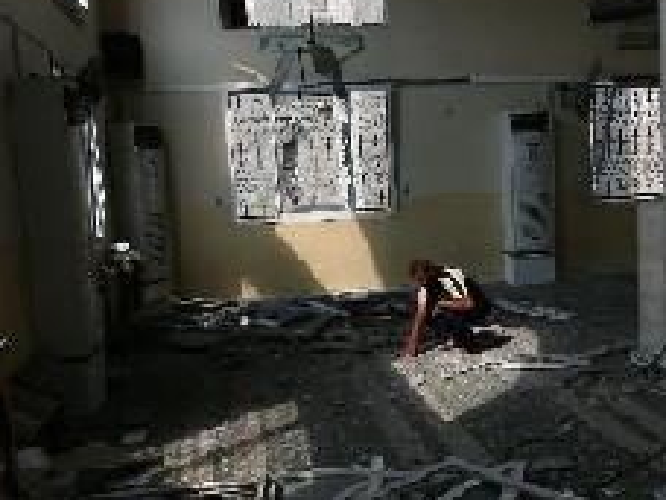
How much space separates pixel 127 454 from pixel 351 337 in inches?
128

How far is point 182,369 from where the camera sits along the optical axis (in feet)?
22.5

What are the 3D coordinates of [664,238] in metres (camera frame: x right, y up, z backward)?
(2.42, 0.08, -6.03)

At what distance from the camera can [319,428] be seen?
198 inches

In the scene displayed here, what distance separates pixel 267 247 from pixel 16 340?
18.6 feet

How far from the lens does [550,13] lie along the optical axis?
1108cm

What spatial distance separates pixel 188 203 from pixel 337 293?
2106mm

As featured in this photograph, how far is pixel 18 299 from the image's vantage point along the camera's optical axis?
544 cm

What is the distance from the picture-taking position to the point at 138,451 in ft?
15.8

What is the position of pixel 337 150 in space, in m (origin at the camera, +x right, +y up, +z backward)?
(0.09, 1.23, -10.98)

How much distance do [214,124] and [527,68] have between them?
4.02 metres

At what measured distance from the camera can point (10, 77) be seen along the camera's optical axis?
5.66 metres

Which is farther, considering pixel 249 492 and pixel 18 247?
pixel 18 247

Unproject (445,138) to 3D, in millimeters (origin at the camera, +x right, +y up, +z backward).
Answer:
(1468, 1403, -10978)

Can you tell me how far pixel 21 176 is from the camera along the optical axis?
218 inches

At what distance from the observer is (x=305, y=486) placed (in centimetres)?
411

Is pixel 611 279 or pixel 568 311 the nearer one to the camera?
pixel 568 311

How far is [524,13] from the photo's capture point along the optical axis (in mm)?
11044

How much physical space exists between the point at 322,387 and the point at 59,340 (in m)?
1.74

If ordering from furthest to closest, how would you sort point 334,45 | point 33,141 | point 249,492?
point 334,45
point 33,141
point 249,492

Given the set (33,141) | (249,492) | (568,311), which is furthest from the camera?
(568,311)

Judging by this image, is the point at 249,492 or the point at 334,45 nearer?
the point at 249,492

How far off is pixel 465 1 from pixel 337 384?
6603 millimetres
